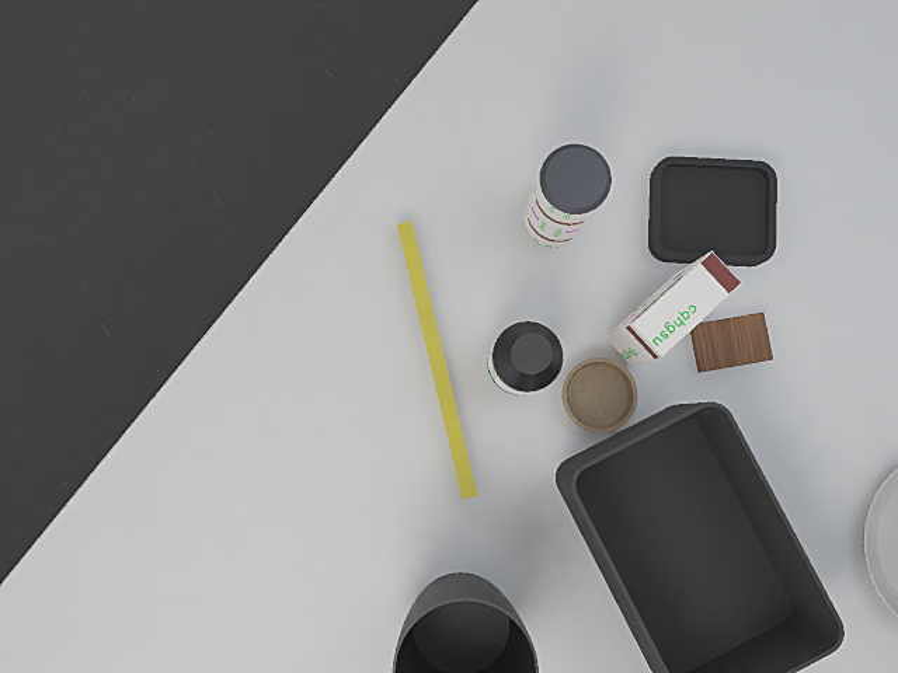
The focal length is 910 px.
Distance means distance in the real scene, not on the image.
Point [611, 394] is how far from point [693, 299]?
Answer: 134 mm
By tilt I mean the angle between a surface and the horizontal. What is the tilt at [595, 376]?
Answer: 0°
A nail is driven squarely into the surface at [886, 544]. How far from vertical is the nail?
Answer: 0°
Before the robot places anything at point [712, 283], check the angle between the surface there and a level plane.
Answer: 0°
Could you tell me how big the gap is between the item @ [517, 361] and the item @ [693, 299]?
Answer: 50 mm
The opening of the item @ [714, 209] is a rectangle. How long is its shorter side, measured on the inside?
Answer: 78 mm
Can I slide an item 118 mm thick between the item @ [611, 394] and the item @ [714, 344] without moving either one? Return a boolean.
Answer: false
